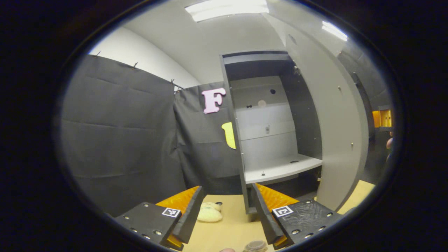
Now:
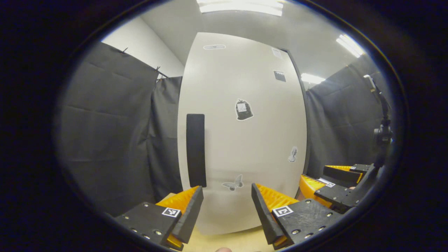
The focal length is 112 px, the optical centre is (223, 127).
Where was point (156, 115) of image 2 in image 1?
[183, 125]
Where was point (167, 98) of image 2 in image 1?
[189, 107]
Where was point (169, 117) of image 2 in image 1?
[195, 124]
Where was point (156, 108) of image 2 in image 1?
[180, 118]
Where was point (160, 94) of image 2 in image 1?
[182, 104]
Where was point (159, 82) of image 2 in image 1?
[177, 93]
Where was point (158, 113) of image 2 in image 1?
[184, 122]
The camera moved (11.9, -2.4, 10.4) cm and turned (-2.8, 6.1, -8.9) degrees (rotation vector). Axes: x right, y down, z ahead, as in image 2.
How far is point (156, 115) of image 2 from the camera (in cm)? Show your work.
Match in image 1: (183, 125)
Lens distortion: too large to triangulate
Depth by eye ≈ 90.0 cm
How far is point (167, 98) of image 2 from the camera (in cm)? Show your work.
Match in image 1: (189, 107)
Lens distortion: too large to triangulate
Depth by eye ≈ 94.5 cm
